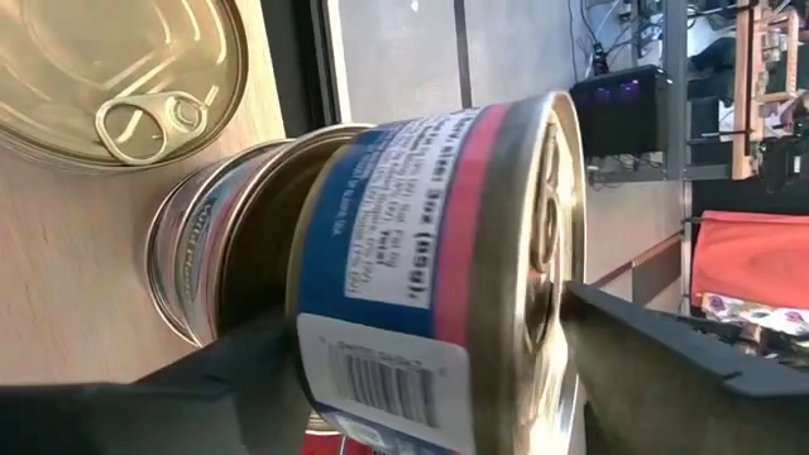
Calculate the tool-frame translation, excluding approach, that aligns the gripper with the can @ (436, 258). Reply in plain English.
To center the can @ (436, 258) on the tool axis, the gripper moves 0.006 m to the left and 0.027 m up.
